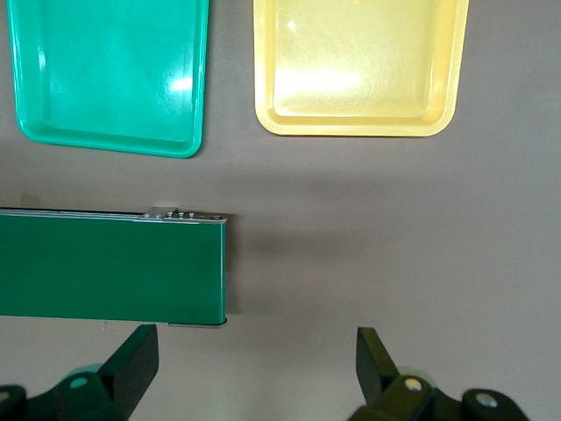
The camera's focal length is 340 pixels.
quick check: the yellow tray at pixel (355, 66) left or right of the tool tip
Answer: Right
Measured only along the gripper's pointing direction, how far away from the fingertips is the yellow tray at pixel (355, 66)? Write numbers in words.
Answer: Three hundred twenty-one millimetres
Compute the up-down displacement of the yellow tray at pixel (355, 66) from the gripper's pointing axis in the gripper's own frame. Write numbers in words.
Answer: Two hundred twenty-two millimetres up
